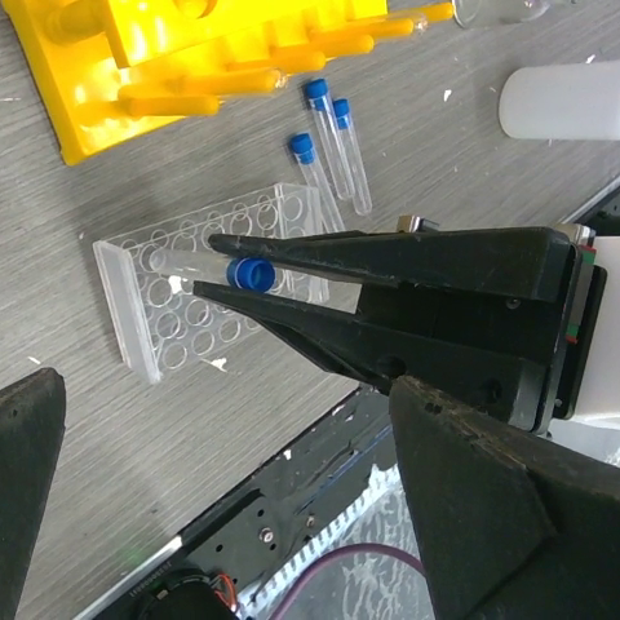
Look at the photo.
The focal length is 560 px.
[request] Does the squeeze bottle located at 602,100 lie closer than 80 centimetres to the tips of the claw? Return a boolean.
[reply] true
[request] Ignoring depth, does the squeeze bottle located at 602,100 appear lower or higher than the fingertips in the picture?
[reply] higher
